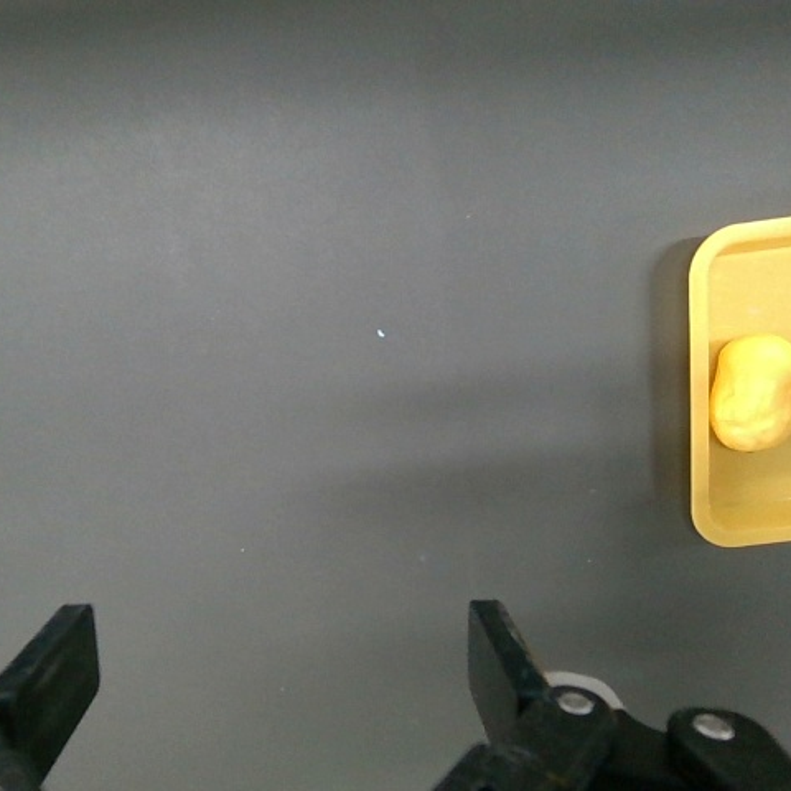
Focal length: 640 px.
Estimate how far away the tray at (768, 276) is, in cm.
51.8
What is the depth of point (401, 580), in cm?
56.5
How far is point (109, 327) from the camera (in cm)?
52.5
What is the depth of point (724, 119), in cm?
48.5
